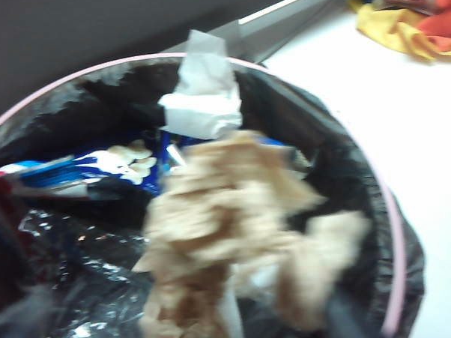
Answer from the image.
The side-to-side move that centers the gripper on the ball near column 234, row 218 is 1.5 cm right.
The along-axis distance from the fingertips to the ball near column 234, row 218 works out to 4.3 cm.
